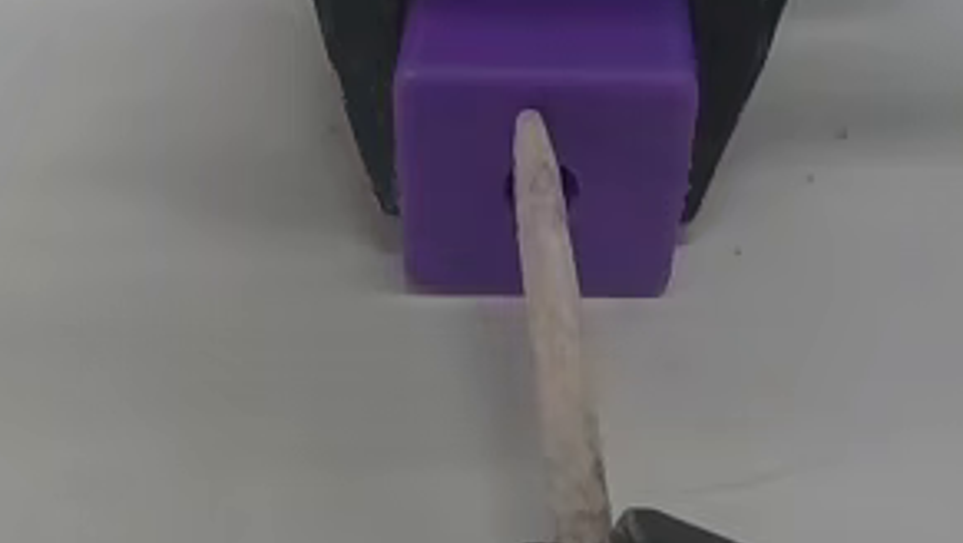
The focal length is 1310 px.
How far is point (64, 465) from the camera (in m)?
0.132
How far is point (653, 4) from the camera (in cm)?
13.3
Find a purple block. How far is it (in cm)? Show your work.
Pixel: (560, 18)
Opposite edges: (395, 105), (692, 111)
Apparent span = √((692 - 395)² + (111 - 105)²) = 297 px
Physical span ≈ 2.9 cm
Depth = focal length · physical span / apparent span = 1310 · 2.9 / 297 = 12.8 cm
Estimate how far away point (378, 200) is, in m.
0.145
